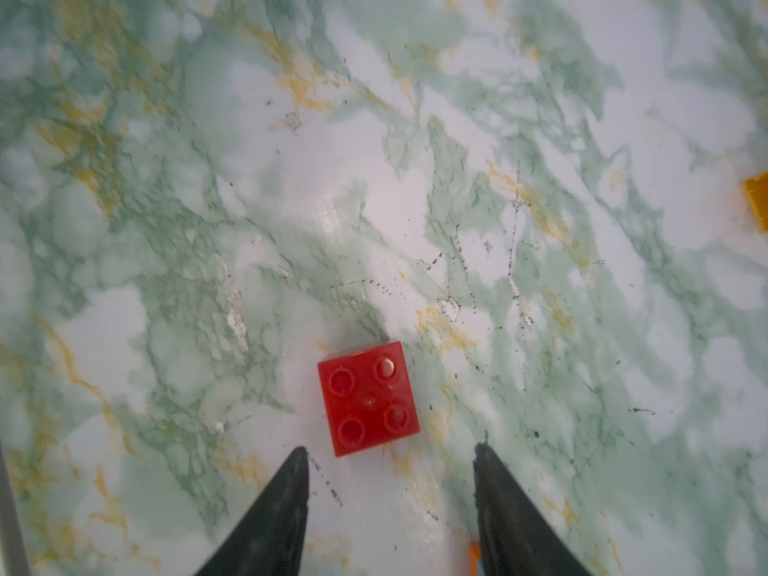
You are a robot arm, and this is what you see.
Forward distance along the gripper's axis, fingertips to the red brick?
26 millimeters

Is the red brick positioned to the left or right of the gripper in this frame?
Left

